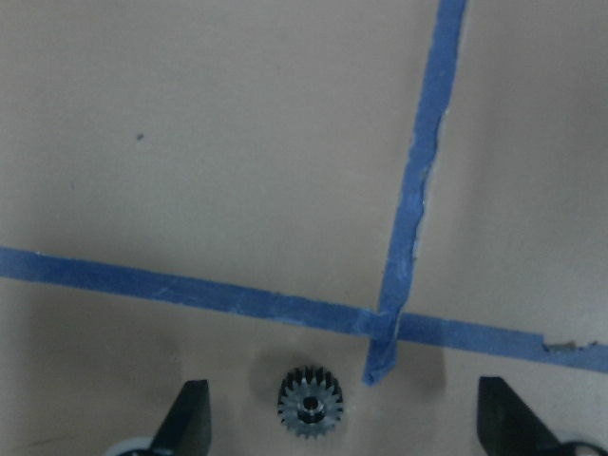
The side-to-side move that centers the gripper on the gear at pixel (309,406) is 1 centimeter left.
